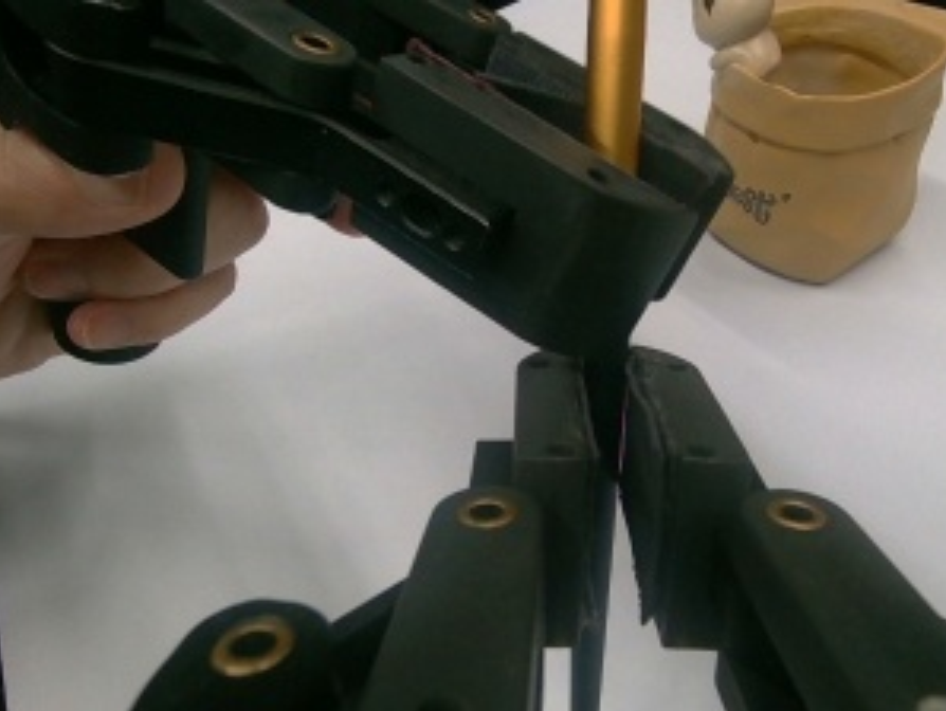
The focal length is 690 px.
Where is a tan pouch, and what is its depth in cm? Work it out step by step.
Pixel: (817, 128)
Endpoints: (712, 114), (915, 166)
Apparent size = sqrt((915 - 712)^2 + (166 - 114)^2) = 210 px
True size ≈ 7.3 cm
Distance = focal length * true size / apparent size = 690 * 7.3 / 210 = 24.0 cm
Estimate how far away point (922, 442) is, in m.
0.217
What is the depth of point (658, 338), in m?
0.264
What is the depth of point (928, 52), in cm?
23.4
